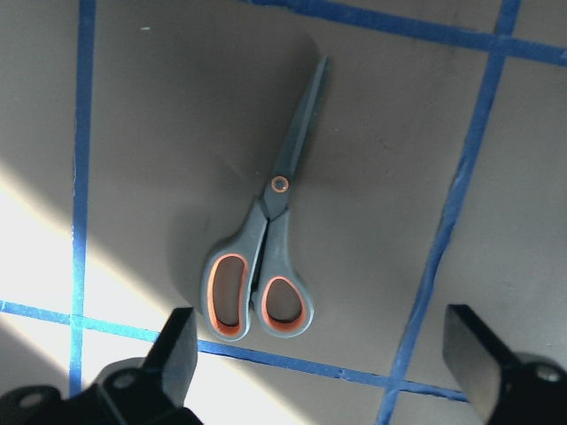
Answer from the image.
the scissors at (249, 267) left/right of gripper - Left
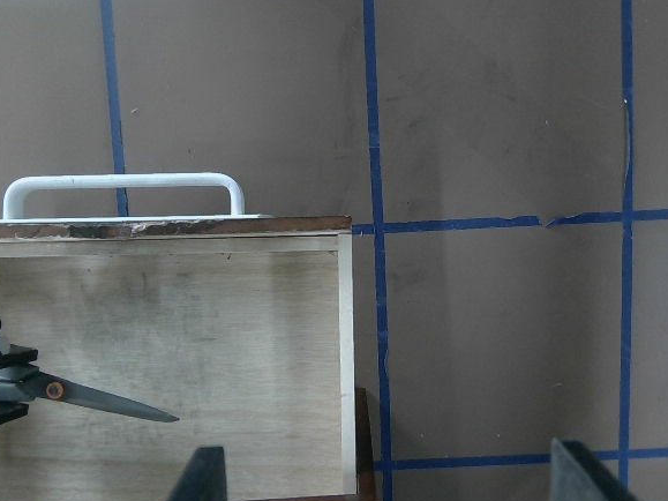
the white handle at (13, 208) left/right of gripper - Left
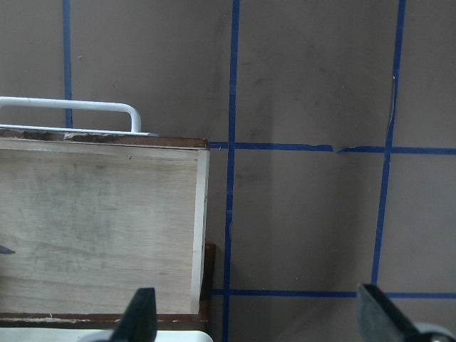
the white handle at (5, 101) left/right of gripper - Left
